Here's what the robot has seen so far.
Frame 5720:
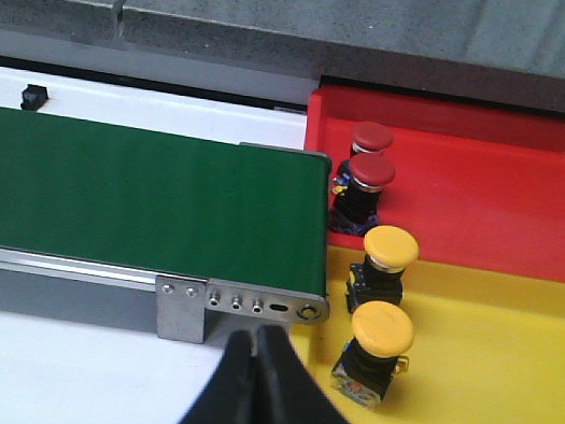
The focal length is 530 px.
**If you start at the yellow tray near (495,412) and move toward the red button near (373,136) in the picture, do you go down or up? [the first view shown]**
Up

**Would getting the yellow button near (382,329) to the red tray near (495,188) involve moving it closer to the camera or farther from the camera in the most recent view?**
Farther

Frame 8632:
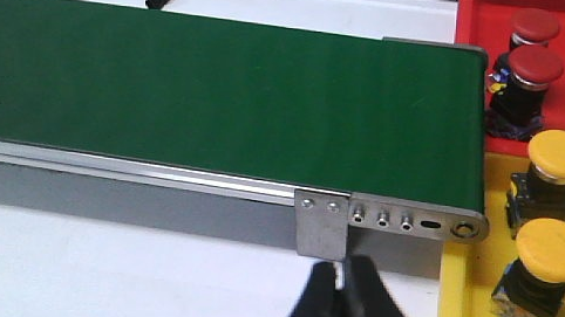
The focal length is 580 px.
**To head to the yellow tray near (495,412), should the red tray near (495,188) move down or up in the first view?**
Down

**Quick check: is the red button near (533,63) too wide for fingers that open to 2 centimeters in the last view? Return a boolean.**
True

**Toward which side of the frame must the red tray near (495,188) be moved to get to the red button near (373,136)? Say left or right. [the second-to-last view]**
Left

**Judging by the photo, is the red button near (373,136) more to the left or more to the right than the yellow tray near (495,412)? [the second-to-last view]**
Left

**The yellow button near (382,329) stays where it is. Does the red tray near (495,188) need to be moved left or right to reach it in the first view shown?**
Left

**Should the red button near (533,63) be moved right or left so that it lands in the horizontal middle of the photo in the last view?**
Left

